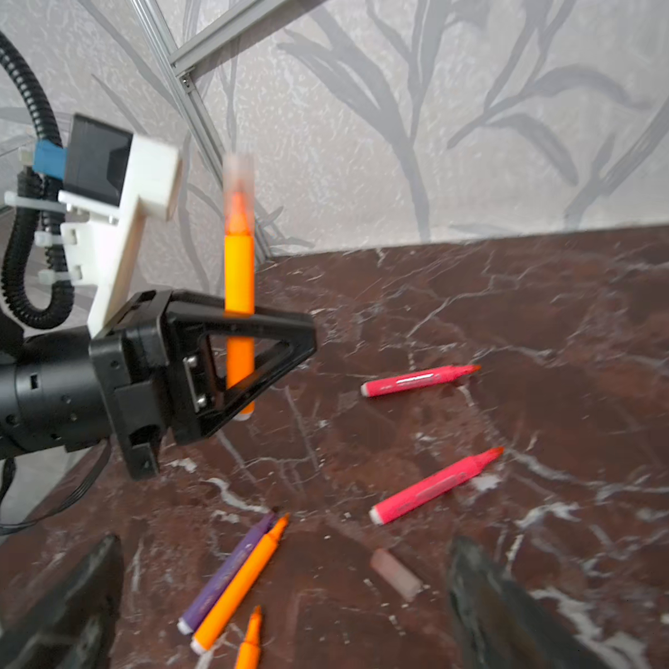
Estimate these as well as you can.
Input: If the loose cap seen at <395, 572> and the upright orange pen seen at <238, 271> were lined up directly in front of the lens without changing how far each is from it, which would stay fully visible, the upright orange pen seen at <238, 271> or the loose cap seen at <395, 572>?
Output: The upright orange pen
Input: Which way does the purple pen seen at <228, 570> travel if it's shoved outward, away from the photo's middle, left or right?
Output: Left
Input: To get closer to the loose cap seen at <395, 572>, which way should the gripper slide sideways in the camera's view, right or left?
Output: Right
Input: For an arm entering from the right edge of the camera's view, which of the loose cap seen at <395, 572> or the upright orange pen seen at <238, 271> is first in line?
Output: The loose cap
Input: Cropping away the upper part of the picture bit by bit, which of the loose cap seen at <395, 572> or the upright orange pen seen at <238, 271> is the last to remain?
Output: The loose cap
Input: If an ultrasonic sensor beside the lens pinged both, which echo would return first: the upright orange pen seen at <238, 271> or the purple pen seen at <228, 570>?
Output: The upright orange pen
